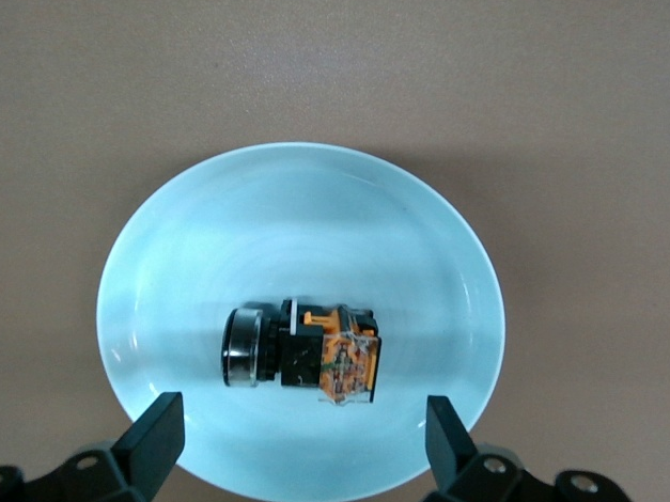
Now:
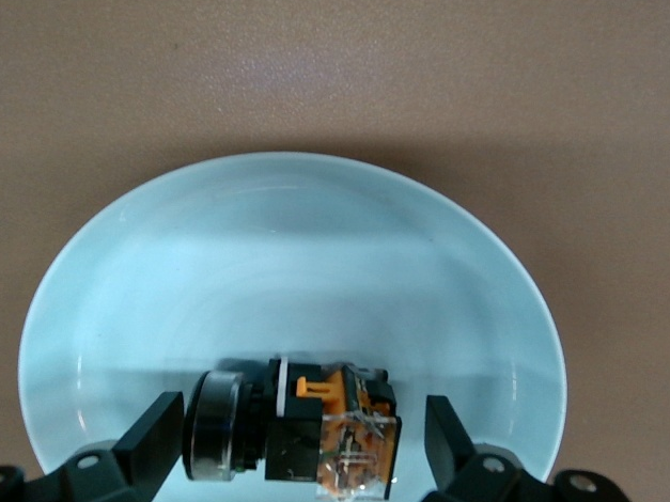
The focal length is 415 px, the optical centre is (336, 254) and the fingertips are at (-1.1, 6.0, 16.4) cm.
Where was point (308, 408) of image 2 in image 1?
[313, 331]
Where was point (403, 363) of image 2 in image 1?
[385, 306]
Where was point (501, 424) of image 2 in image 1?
[460, 353]
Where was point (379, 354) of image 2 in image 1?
[367, 298]
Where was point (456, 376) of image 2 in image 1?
[426, 318]
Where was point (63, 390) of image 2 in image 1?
[124, 324]
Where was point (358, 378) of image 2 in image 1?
[350, 315]
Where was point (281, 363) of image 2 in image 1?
[292, 302]
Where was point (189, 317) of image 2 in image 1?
[221, 269]
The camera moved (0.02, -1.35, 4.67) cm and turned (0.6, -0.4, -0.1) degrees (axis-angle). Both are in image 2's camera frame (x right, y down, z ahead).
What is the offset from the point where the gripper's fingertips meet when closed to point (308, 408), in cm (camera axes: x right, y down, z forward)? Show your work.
In image 1: (313, 331)
Lens distortion: small
Without the rotation = (313, 331) rotated by (-0.6, 0.4, 0.1) degrees = (316, 335)
Disparity in y = 335 - 408 = -73 px
Pixels from centre = 335 - 254 = 81 px
Depth = (focal length * move down - pixels from centre * move ahead) / disparity = (415 * (-1.35) - 81 * 4.67) / (-73) = (-560.25 - 378.27) / (-73) = -938.52 / (-73) = 12.9 cm
Right of the camera = (x - centre x) * depth / focal length = (308 - 336) * 12.9 / 415 = -0.9 cm
Down from the camera = (y - centre y) * depth / focal length = (408 - 254) * 12.9 / 415 = 4.8 cm
From the fingertips = (right, down, depth) - fingertips = (-0.9, 4.8, 12.9) - (-1.1, 6.0, 16.4) = (0.2, -1.2, -3.5) cm
Between the fingers? maybe
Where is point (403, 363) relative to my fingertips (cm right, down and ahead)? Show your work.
In image 1: (385, 306)
Lens distortion: small
Without the rotation = (385, 306) rotated by (-0.6, 0.4, 0.1) degrees = (388, 311)
Disparity in y = 311 - 363 = -52 px
Pixels from centre = 311 - 254 = 57 px
Depth = (focal length * move down - pixels from centre * move ahead) / disparity = (415 * (-1.35) - 57 * 4.67) / (-52) = (-560.25 - 266.19) / (-52) = -826.44 / (-52) = 15.9 cm
Right of the camera = (x - centre x) * depth / focal length = (403 - 336) * 15.9 / 415 = 2.6 cm
Down from the camera = (y - centre y) * depth / focal length = (363 - 254) * 15.9 / 415 = 4.2 cm
From the fingertips = (right, down, depth) - fingertips = (2.6, 4.2, 15.9) - (-1.1, 6.0, 16.4) = (3.7, -1.8, -0.5) cm
Between the fingers? maybe
